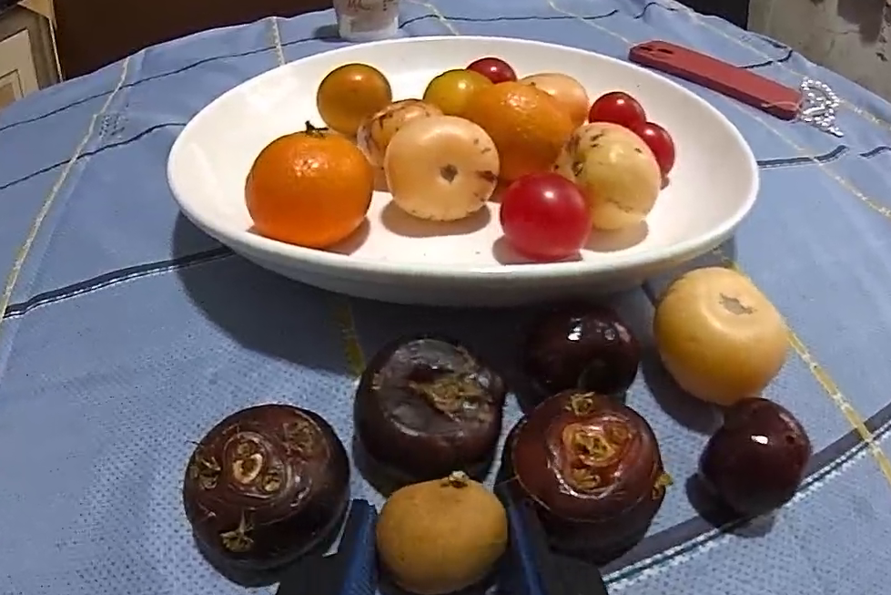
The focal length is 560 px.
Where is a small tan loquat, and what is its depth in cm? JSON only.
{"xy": [441, 534], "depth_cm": 11.2}
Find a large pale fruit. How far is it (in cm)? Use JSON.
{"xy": [722, 336], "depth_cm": 14.2}
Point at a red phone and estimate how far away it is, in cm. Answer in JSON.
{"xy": [717, 76], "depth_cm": 36.1}
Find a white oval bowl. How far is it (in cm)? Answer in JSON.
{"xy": [703, 236], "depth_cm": 15.3}
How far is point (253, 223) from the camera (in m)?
0.20
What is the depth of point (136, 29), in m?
0.91
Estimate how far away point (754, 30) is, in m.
1.32
